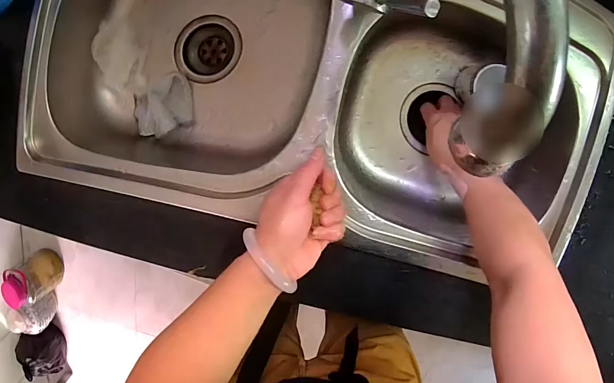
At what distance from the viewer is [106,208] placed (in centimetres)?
45.5

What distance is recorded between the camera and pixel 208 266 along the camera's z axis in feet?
1.491

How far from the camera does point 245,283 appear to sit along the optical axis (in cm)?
32.6

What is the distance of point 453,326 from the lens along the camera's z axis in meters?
0.448

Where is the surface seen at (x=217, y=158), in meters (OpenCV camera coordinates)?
(-0.135, -0.053, 0.575)

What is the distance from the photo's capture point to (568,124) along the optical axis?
0.420 meters

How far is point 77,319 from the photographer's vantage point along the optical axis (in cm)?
144.4

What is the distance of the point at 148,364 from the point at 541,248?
0.373m

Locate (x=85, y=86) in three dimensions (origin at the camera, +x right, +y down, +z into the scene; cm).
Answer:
(-36.1, -19.0, 54.0)

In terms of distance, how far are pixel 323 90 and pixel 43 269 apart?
4.750ft

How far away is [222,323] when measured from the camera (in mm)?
317

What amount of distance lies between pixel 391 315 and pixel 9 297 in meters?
1.513

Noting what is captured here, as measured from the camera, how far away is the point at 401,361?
54.5cm

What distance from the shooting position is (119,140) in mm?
555

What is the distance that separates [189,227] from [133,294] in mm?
1159

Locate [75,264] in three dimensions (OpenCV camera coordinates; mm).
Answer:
(-1028, 277, 1447)
